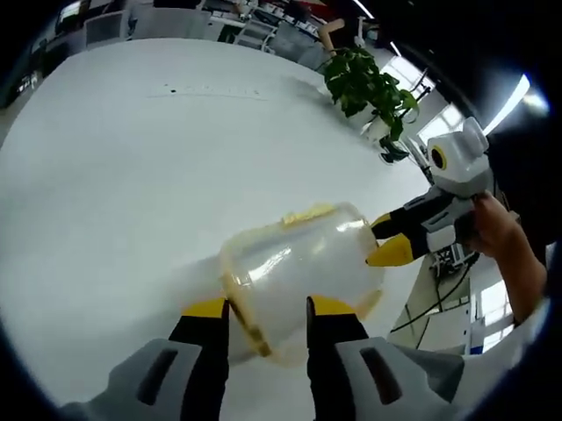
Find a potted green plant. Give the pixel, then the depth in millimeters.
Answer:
(368,83), 421 millimeters

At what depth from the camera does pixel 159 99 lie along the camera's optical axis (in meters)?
0.241

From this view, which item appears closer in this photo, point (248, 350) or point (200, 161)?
point (248, 350)

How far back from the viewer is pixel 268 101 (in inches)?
15.17

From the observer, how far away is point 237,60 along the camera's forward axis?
1.565 feet

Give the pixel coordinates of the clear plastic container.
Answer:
(303, 275)

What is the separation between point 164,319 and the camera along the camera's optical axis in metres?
0.127

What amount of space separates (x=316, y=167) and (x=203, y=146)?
0.203 m

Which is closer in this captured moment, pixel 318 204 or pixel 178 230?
pixel 178 230

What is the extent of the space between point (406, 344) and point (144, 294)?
2.271 meters

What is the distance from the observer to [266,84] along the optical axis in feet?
1.439

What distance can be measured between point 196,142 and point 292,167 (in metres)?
0.159

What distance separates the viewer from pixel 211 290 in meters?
0.163

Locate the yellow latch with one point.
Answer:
(248, 325)

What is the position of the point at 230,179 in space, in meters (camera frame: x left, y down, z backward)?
(0.061, -0.043, -0.235)

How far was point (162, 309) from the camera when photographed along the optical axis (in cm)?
13.1

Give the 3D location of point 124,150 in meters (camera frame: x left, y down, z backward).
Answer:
(0.205, -0.083, -0.175)

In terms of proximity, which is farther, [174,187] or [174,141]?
[174,141]

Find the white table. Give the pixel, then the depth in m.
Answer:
(132, 175), 0.170 m

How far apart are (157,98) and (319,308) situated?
387 mm

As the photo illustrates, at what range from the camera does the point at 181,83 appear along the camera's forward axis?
287 millimetres
